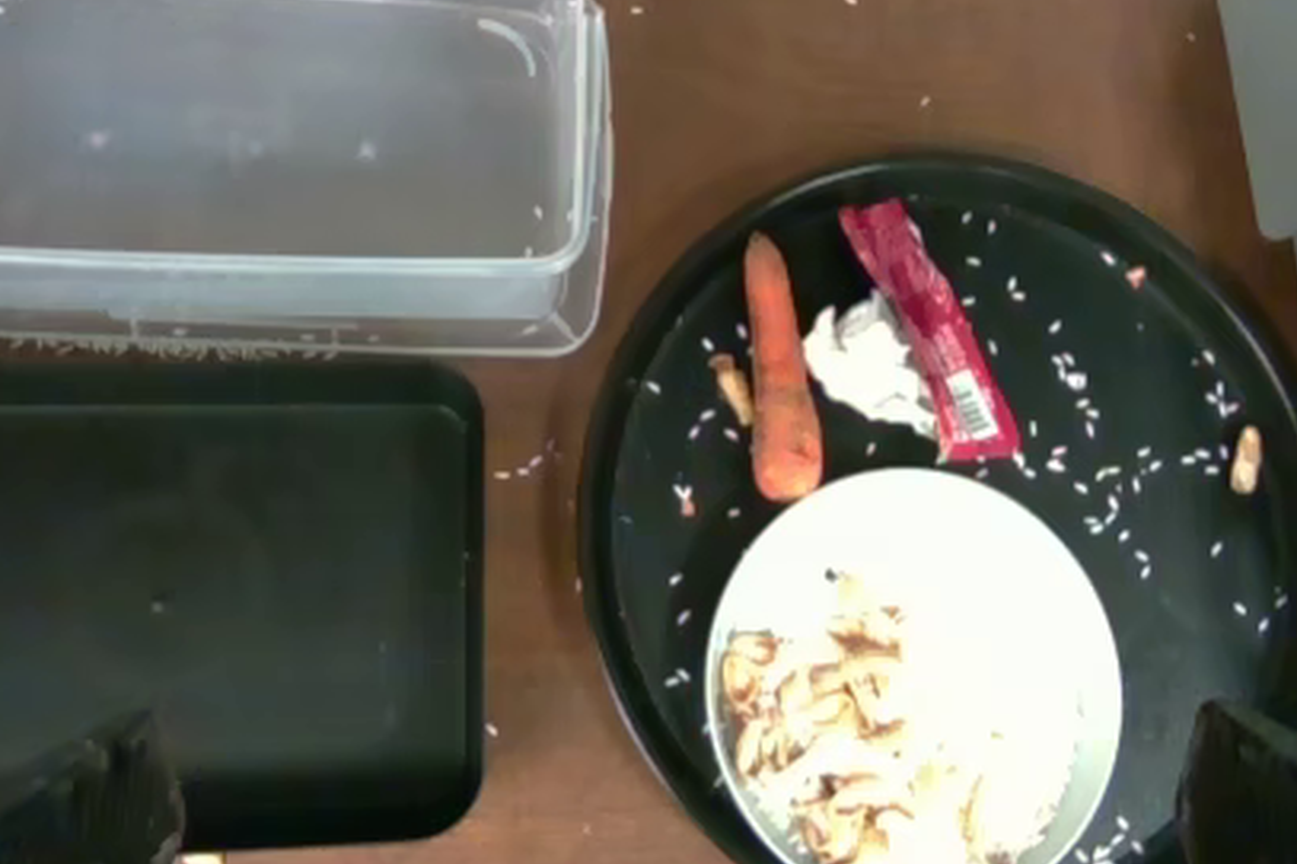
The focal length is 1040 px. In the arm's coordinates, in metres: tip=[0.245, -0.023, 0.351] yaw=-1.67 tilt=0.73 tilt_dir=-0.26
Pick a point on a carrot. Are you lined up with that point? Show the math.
Carrot: at (788, 422)
Spot straight below the gripper: (558, 691)
Gap right in the picture ≈ 0.095 m
Gap up in the picture ≈ 0.116 m
Picture right, in the arm's axes = (cos(yaw), sin(yaw)) = (cos(-1.67), sin(-1.67)) = (-0.099, -0.995)
Picture up, in the arm's axes = (-sin(yaw), cos(yaw)) = (0.995, -0.099)
Move = gap right * picture right + gap up * picture up = 0.095 * (-0.099, -0.995) + 0.116 * (0.995, -0.099) = (0.106, -0.106) m
Goal = tip + move = (0.245, -0.023) + (0.106, -0.106) = (0.351, -0.129) m
Distance to move = sqrt(0.106^2 + (-0.106)^2) = 0.150 m
Lined up (within 0.02 m)? 0.150 >= 0.02, so no
